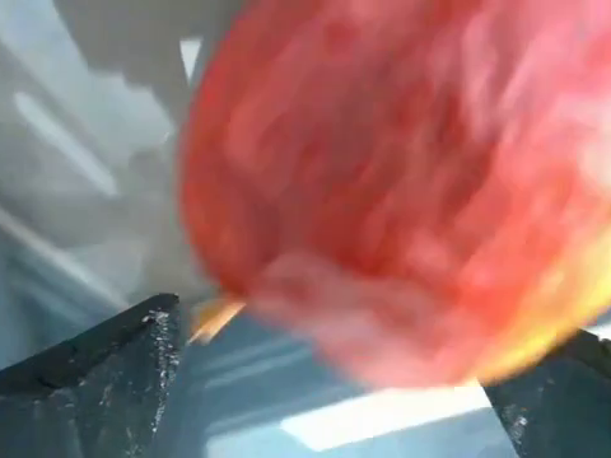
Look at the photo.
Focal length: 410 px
- Give the 3D distance separating pixel (572, 40) and pixel (47, 263). (Unit: cm) Roughly is fine. Don't use digits.
- sixteen centimetres
- i need the depth for pixel (47, 263)
(Unit: cm) Roughly is fine. Don't use digits.
- fourteen centimetres
- camera to pixel (569, 407) distance pls
(Unit: cm) Roughly is fine. Don't use digits.
- eight centimetres
- Report the depth value at pixel (572, 40). (Unit: cm) Roughly is fine. Don't use digits.
- six centimetres
- Tell me the distance between pixel (350, 251) and pixel (458, 129). (Unit: cm) Roughly is fine. Don't use digits.
- three centimetres
- Tell me the distance from the viewpoint to pixel (135, 417). (Unit: cm) Roughly is fine. Don't use digits.
- eight centimetres
- Is pixel (458, 129) at less than 10 centimetres from the camera? True or false?
- true
